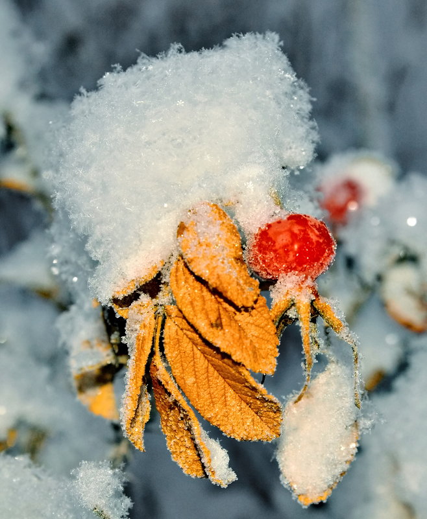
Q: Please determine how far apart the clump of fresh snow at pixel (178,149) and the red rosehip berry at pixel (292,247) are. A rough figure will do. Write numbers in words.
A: Three centimetres.
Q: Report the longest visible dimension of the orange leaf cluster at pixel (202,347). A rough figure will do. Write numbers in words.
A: Five centimetres.
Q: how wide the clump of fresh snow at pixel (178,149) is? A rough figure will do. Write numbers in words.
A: Five centimetres.
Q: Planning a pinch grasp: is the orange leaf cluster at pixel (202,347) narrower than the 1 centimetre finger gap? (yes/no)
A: No.
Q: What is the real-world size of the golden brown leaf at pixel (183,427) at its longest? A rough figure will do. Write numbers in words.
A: Three centimetres.
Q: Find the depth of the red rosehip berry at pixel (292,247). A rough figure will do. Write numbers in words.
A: Twelve centimetres.
